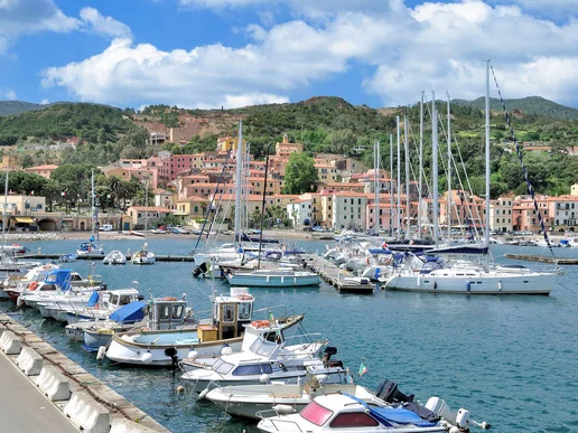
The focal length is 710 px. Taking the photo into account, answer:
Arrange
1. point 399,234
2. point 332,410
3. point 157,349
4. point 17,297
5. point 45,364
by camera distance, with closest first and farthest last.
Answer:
point 332,410 < point 45,364 < point 157,349 < point 17,297 < point 399,234

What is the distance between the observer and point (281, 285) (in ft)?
158

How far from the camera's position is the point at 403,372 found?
81.8ft

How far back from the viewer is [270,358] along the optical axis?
2034 centimetres

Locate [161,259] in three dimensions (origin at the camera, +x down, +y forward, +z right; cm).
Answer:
(422, 6996, -1260)

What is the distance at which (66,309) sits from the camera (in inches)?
1292

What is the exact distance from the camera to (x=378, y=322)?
35305mm

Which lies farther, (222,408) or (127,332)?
(127,332)

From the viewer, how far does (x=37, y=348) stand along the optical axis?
21.5 metres

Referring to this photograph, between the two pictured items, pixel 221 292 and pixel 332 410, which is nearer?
pixel 332 410

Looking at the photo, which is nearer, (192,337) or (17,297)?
(192,337)

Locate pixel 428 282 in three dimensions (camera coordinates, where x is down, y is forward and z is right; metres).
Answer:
(4.39, 46.80, 9.25)

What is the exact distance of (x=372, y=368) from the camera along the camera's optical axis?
994 inches

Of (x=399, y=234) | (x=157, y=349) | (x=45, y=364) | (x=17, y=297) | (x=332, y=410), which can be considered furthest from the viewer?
(x=399, y=234)

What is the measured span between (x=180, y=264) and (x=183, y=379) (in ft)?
153

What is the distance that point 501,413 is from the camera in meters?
20.4

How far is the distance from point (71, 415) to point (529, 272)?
38161mm

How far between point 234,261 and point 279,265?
11.4 feet

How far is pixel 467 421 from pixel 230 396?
6.15 m

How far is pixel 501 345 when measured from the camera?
30.4 metres

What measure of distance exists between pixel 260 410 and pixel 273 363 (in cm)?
212

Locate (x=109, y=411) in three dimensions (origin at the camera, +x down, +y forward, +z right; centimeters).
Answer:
(396, 1436, -366)

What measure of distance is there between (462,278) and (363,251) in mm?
18624
